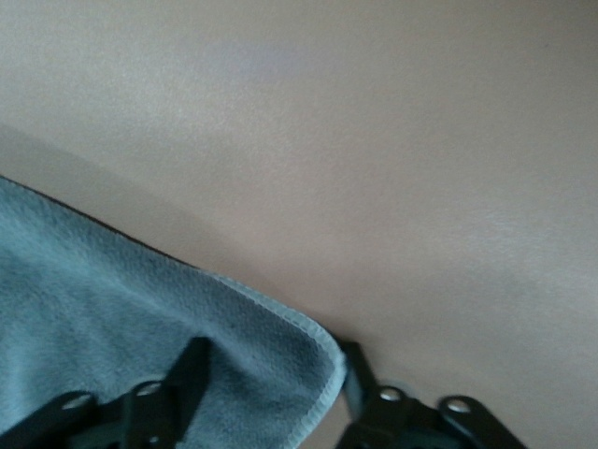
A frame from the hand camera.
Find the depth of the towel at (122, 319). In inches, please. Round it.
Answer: 6 in
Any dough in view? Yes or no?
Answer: No
